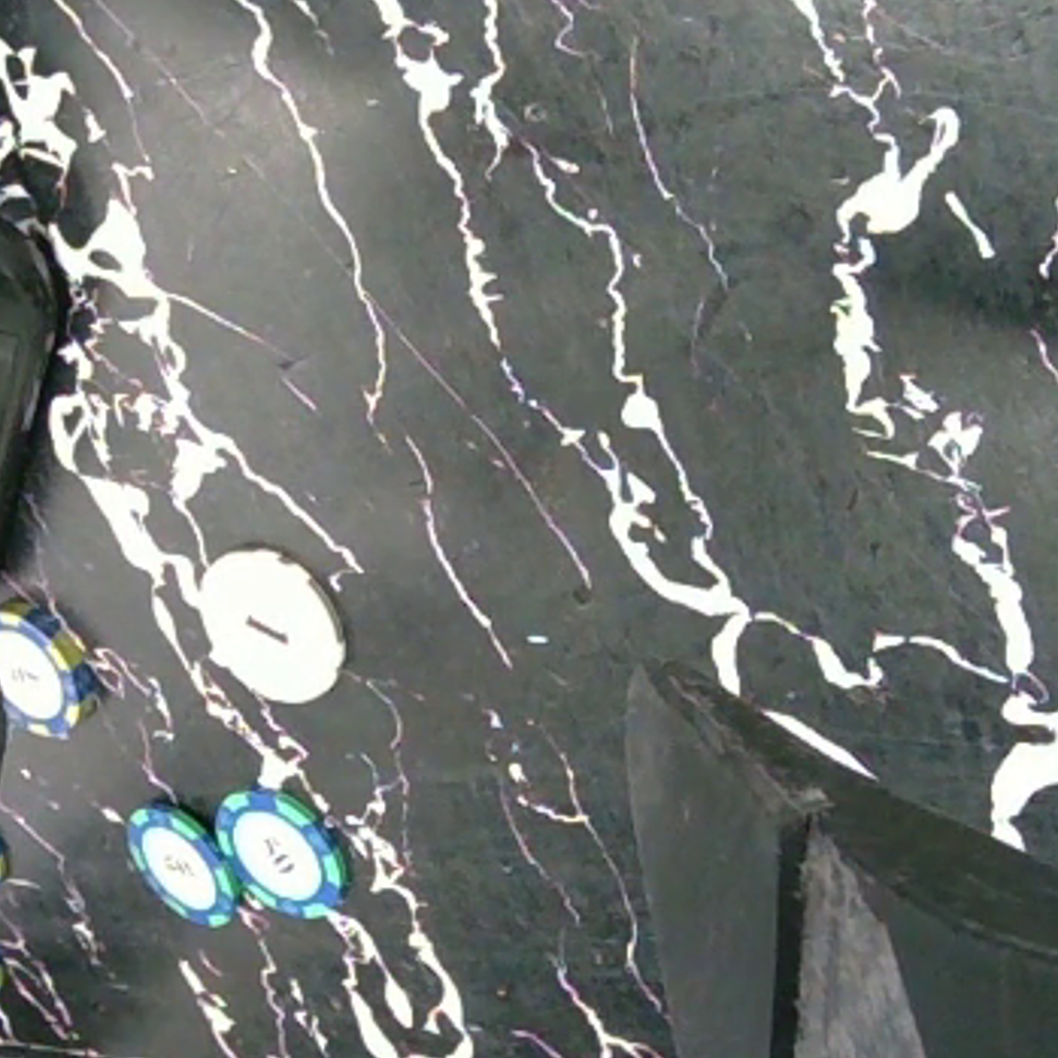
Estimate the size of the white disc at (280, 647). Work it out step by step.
True span ≈ 4.0 cm
Opposite edges: (239, 550), (303, 701)
Span in the image = √((303 - 239)² + (701 - 550)²) = 164 px
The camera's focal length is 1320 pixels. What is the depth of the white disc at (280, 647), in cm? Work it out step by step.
Depth = focal length · true span / span in the image = 1320 · 4.0 / 164 = 32.2 cm
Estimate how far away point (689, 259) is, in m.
0.220
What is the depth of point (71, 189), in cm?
28.8
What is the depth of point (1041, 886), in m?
0.082
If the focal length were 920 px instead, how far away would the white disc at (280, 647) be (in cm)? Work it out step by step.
Depth = focal length · true span / span in the image = 920 · 4.0 / 164 = 22.4 cm
